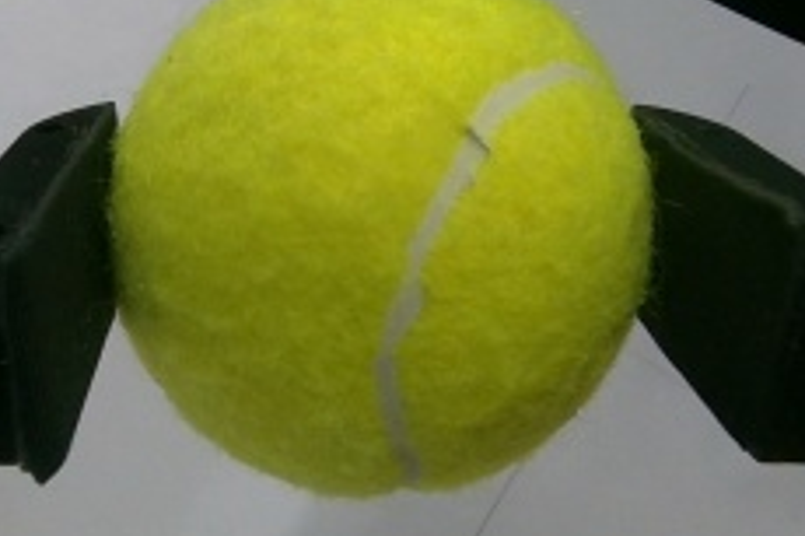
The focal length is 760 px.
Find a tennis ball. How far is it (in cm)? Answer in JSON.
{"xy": [379, 194], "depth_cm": 6.3}
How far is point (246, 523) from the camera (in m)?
0.213
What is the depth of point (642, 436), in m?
0.249
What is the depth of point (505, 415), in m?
0.071
